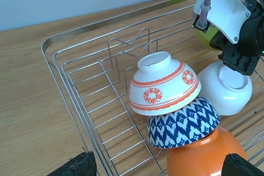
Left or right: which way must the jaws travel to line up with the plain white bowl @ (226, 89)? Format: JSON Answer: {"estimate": "right"}
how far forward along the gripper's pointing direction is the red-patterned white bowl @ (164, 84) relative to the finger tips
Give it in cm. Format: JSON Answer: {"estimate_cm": 16.6}
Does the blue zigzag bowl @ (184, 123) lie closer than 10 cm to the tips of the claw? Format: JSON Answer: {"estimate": false}
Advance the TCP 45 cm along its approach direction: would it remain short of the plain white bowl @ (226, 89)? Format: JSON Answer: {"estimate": false}
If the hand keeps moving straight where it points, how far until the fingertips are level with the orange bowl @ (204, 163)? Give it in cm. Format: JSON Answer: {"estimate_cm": 10.8}
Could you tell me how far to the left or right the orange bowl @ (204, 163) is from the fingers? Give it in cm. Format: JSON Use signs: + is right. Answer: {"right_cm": 5.5}
